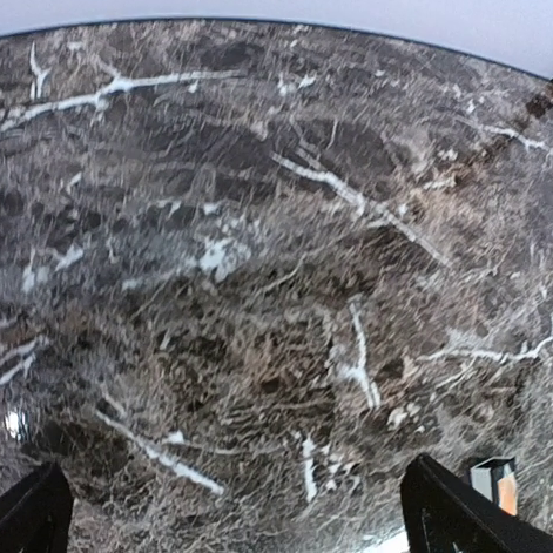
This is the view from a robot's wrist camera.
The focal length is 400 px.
(1) how much do we translate the arm in the plane at right angles to the fingers to target the remote @ <494, 469>
Tell me briefly.
Solution: Adjust 18.4 cm right and 12.7 cm down.
(2) what's the forward distance to the remote @ <494, 469> from the fingertips along the tool axis
Tell me briefly.
Solution: The remote @ <494, 469> is 8.1 cm ahead.
